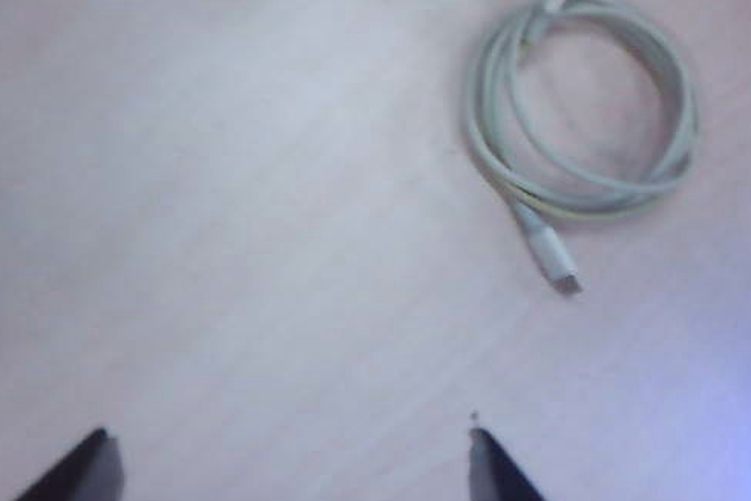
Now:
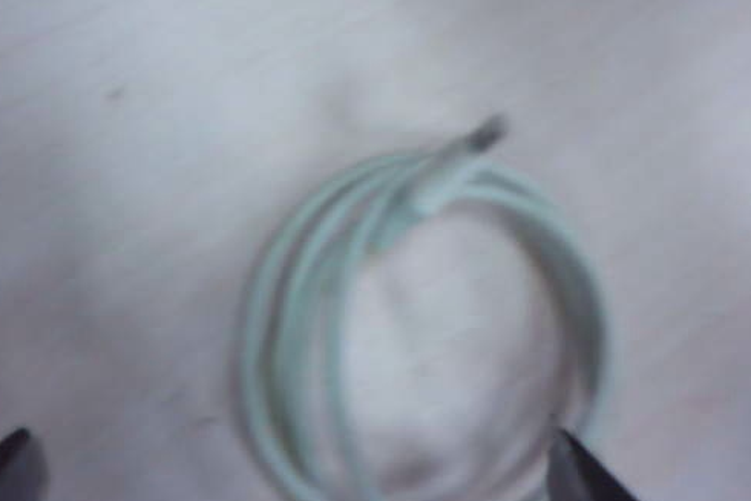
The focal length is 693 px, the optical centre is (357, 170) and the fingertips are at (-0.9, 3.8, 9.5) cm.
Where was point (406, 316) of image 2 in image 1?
[558, 92]
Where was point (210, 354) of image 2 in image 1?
[448, 118]
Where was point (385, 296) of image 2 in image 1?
[542, 81]
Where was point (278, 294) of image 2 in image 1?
[479, 79]
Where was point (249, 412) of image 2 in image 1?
[473, 141]
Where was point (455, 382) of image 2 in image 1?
[596, 128]
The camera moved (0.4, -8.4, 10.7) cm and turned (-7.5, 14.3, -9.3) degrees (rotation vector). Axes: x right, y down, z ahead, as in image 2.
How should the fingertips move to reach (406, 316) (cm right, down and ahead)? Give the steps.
Match in image 1: (558, 92)
Lens distortion: small
Corrected for the turn = (558, 92) rotated by (7.5, -14.3, 9.3) degrees = (399, 23)
Shift in y = 23 − 316 = -293 px
Pixels from centre = 23 − 170 = -147 px
Depth = (focal length × move down − pixels from centre × move ahead) / shift = (693 × (-8.4) − (-147) × 10.7) / (-293) = (-5821.2 − (-1572.9)) / (-293) = -4248.3 / (-293) = 14.5 cm
Right of the camera = (x − centre x) × depth / focal length = (406 − 357) × 14.5 / 693 = 1.0 cm
Down from the camera = (y − centre y) × depth / focal length = (316 − 170) × 14.5 / 693 = 3.1 cm
From the fingertips = (right, down, depth) − fingertips = (1.0, 3.1, 14.5) − (-0.9, 3.8, 9.5) = (1.9, -0.7, 5.0) cm
Between the fingers? no
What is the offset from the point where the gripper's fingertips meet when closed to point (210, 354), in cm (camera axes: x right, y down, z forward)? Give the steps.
Match in image 1: (448, 118)
Lens distortion: small
Corrected for the turn = (448, 118) rotated by (7.5, -14.3, 9.3) degrees = (290, 27)
Shift in y = 27 − 354 = -327 px
Pixels from centre = 27 − 170 = -143 px
Depth = (focal length × move down − pixels from centre × move ahead) / shift = (693 × (-8.4) − (-143) × 10.7) / (-327) = (-5821.2 − (-1530.1)) / (-327) = -4291.1 / (-327) = 13.1 cm
Right of the camera = (x − centre x) × depth / focal length = (210 − 357) × 13.1 / 693 = -2.8 cm
Down from the camera = (y − centre y) × depth / focal length = (354 − 170) × 13.1 / 693 = 3.5 cm
From the fingertips = (right, down, depth) − fingertips = (-2.8, 3.5, 13.1) − (-0.9, 3.8, 9.5) = (-1.9, -0.3, 3.6) cm
Between the fingers? no
